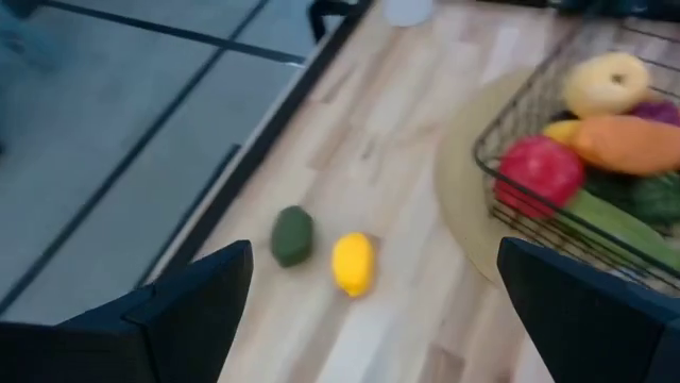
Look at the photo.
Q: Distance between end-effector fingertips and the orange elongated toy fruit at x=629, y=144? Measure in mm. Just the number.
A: 331
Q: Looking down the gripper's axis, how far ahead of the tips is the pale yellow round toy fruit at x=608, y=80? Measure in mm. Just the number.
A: 283
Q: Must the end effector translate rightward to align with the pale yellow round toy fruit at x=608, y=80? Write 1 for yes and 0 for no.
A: 1
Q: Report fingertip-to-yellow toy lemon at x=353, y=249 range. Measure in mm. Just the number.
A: 281
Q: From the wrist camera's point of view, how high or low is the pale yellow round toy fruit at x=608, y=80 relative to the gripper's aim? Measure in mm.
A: 47 up
